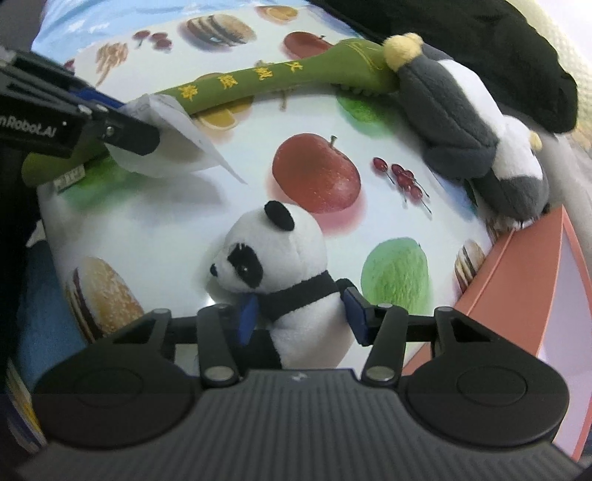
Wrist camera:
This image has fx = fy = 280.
(1) Checking: how far is the surface at (273, 156) from my camera right now?
A) 86.6 centimetres B) 45.2 centimetres C) 12.3 centimetres D) 23.6 centimetres
Solution: D
(2) Checking: how far is the surface at (421, 261) from my camera right now?
A) 25.6 centimetres B) 43.0 centimetres
Solution: A
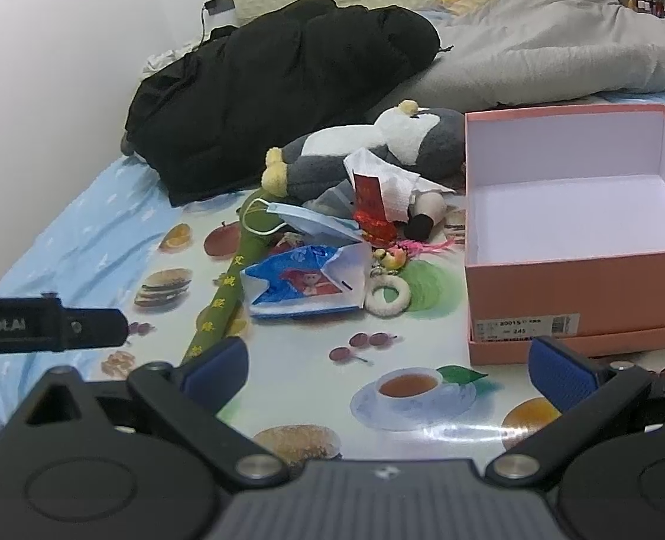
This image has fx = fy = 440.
(3) Checking: how far is the surface at (419, 100) from my camera right now?
A) 37.4 centimetres B) 18.4 centimetres C) 154.2 centimetres D) 76.0 centimetres
Solution: D
(4) Checking: how far is the surface at (30, 180) from my camera right now?
A) 208.4 centimetres B) 87.1 centimetres C) 134.7 centimetres D) 322.5 centimetres
Solution: C
